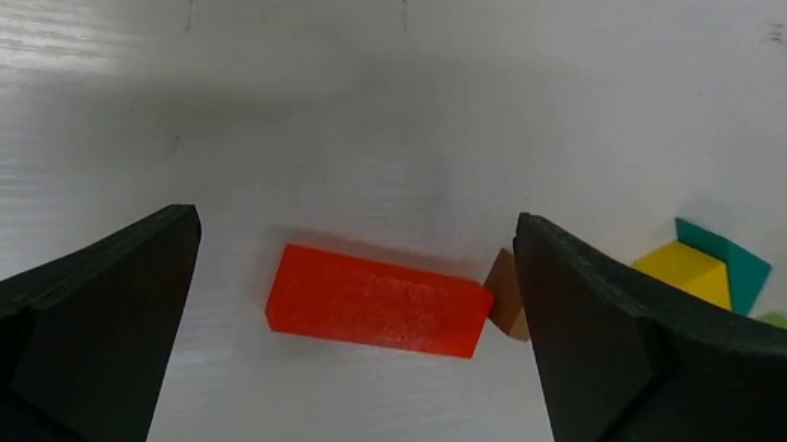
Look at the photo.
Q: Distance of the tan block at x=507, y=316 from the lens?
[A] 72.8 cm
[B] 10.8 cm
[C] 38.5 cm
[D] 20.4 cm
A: D
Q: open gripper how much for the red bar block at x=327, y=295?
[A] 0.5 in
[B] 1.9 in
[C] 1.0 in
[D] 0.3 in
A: C
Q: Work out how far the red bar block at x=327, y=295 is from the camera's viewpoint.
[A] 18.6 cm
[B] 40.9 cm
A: A
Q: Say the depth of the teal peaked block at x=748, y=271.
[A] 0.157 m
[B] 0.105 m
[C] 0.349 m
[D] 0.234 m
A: D
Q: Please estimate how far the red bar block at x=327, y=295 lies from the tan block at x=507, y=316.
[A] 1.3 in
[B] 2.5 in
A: B
